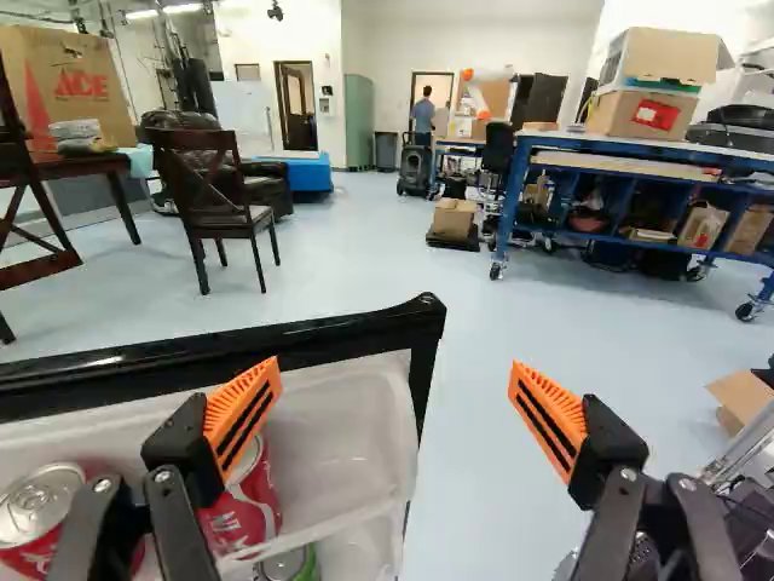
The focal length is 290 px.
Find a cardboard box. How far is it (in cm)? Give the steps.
Position in the image: (452, 218)
Endpoints: (434, 214), (472, 222)
Apparent size = sqrt((472 - 434)^2 + (222 - 214)^2) = 39 px
Real size: about 38.1 cm
Distance from the camera = focal length * real size / apparent size = 290 * 38.1 / 39 = 283.3 cm
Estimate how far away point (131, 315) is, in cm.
157.5
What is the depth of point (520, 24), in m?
5.504
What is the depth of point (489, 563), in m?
0.736
